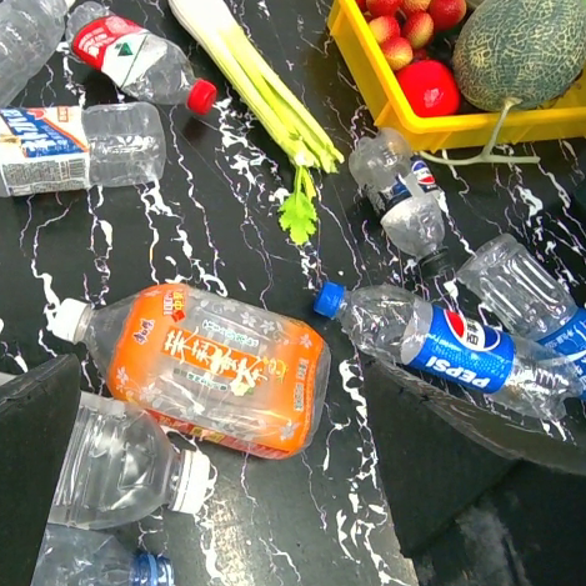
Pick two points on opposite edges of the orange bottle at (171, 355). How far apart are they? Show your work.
Physical size ≈ 19.1 cm
Edge pixels: (67, 323), (322, 402)
Size in pixels = √((322 - 67)² + (402 - 323)²) = 267 px
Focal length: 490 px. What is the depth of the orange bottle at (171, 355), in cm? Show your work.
Distance = focal length · physical size / size in pixels = 490 · 19.1 / 267 = 35.1 cm
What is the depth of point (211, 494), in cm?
37.2
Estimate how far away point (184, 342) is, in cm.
33.4
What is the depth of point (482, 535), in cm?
7.9
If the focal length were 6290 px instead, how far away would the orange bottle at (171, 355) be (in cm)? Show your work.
Distance = focal length · physical size / size in pixels = 6290 · 19.1 / 267 = 450.0 cm
